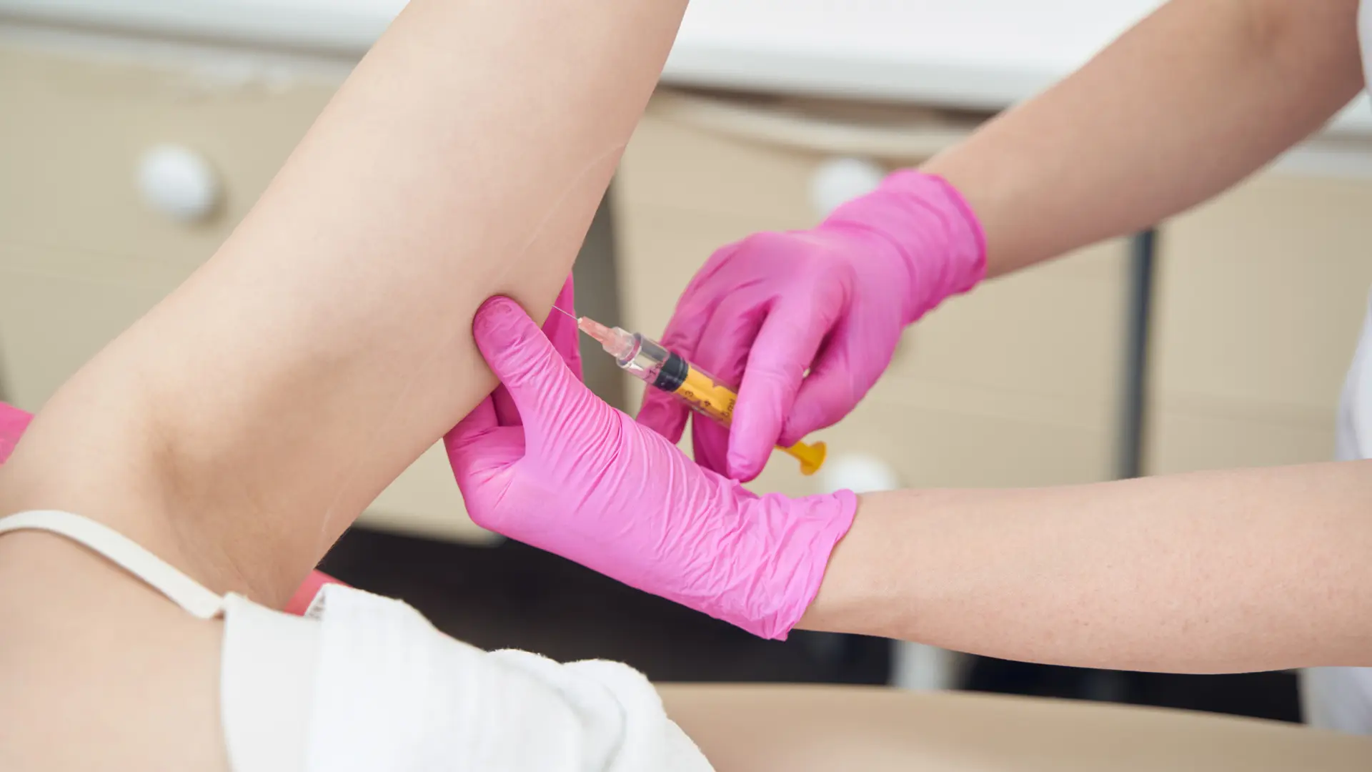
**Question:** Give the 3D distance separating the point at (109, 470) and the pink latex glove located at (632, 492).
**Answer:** Best guess: 18.5 cm.

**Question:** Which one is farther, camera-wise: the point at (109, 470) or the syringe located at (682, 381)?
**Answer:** The more distant is the syringe located at (682, 381).

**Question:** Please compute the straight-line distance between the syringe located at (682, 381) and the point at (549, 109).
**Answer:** It comes to 12.6 cm.

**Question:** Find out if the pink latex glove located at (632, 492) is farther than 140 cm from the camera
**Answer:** no

